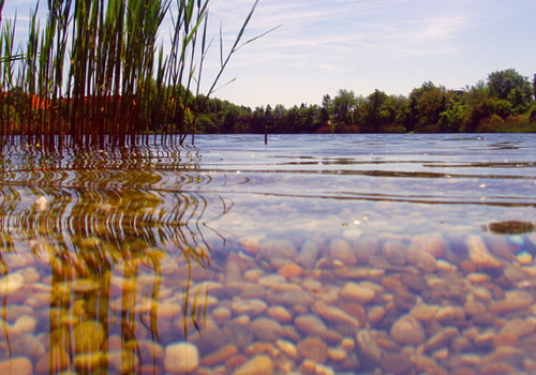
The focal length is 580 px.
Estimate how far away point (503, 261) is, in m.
0.981
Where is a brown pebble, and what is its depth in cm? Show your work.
Position in the image: (220, 356)
Opposite edges: (203, 364), (236, 348)
Span in pixels = sqrt((236 - 203)^2 + (364 - 348)^2) = 37 px
Actual span: about 4.8 cm
Distance = focal length * actual span / span in pixels = 580 * 4.8 / 37 = 75.2 cm
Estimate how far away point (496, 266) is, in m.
0.964
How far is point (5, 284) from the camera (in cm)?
90.9
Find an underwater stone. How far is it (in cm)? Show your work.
Position in the image: (480, 254)
Opposite edges: (467, 238), (493, 268)
Span in pixels = sqrt((493 - 467)^2 + (268 - 238)^2) = 40 px
Actual span: about 6.9 cm
Distance = focal length * actual span / span in pixels = 580 * 6.9 / 40 = 100.0 cm
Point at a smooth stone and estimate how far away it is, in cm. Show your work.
Position in the image: (315, 327)
Opposite edges: (296, 318), (340, 340)
Span in pixels = sqrt((340 - 296)^2 + (340 - 318)^2) = 49 px
Actual span: about 6.9 cm
Distance = focal length * actual span / span in pixels = 580 * 6.9 / 49 = 81.7 cm
